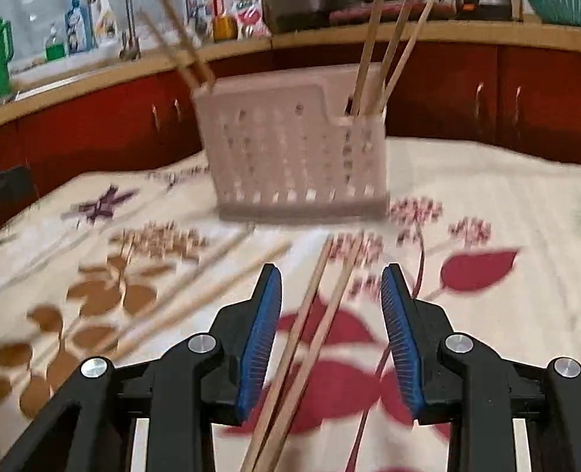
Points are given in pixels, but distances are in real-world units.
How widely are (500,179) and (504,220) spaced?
0.332 feet

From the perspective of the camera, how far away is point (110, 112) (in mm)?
801

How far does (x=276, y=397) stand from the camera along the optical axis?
0.20 m

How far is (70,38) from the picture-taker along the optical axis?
3.496 feet

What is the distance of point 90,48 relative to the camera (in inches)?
45.15

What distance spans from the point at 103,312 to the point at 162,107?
2.430 ft

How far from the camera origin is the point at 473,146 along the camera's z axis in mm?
530

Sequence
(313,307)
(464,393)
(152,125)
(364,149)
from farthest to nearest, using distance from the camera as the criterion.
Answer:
(152,125)
(364,149)
(313,307)
(464,393)

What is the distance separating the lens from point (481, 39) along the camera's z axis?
1.738ft

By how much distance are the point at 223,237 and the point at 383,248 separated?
162mm

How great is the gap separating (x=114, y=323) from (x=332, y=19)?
1.01 meters

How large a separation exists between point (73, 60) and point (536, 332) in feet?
5.05

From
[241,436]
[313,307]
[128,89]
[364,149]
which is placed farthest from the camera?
[128,89]

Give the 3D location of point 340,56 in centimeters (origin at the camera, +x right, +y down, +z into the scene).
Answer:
(12.0, -45.3, 83.9)

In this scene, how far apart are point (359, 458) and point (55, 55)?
152.8 centimetres

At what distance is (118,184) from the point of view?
1.863ft

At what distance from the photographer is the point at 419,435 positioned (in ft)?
0.54

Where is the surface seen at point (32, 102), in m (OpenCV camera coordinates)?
(-0.619, -0.279, 0.656)

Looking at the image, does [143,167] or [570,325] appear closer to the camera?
[570,325]

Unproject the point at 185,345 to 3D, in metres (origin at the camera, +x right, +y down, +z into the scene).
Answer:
(-0.025, 0.026, 0.082)

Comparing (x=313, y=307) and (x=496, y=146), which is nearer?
(x=313, y=307)

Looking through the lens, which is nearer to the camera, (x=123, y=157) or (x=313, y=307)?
(x=313, y=307)

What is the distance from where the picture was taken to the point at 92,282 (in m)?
0.33
